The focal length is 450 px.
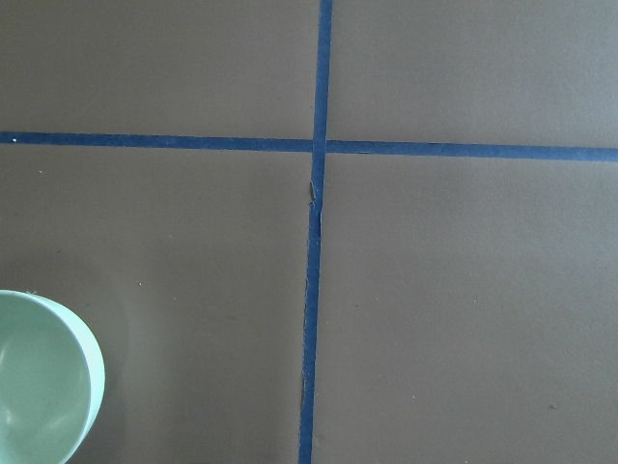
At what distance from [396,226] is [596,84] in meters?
0.190

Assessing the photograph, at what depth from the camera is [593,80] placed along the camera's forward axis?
346 mm

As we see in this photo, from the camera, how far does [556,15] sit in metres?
0.349

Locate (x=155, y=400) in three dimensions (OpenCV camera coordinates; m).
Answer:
(-0.123, 0.136, 0.356)

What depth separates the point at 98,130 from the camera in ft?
1.202

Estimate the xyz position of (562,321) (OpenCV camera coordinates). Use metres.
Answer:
(0.193, 0.069, 0.341)

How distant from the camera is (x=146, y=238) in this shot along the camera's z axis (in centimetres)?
36.1

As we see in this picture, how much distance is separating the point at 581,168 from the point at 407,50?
164 millimetres

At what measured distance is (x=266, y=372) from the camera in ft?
1.153

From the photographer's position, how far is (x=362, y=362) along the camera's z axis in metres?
0.348

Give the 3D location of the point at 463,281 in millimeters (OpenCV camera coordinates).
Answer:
(118, 40, 346)

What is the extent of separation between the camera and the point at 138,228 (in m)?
0.362

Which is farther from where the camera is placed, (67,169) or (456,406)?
(67,169)

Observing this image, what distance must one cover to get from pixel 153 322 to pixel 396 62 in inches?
11.19

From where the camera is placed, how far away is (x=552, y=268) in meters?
0.343

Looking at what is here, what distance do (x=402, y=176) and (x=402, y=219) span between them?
0.112ft

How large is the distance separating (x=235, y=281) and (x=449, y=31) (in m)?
0.261

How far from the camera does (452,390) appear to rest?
1.126 ft

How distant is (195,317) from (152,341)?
0.040 metres
